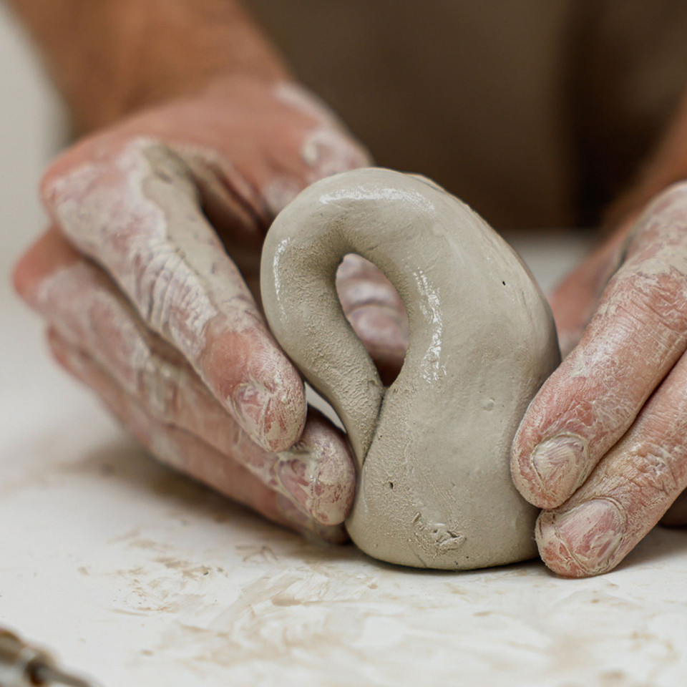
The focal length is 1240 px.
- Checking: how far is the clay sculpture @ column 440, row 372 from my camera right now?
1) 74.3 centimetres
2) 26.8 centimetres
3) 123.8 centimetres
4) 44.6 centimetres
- 2
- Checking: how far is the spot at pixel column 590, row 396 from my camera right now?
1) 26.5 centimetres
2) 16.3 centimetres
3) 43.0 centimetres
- 1
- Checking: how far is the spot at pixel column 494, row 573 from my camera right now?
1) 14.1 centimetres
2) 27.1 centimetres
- 2
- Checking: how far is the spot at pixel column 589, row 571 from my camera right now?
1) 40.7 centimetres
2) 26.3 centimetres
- 2
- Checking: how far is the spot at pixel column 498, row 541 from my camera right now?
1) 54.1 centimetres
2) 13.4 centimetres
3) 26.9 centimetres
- 3
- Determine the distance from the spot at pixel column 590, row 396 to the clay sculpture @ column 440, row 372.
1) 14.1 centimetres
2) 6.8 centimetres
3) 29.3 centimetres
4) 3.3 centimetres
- 4
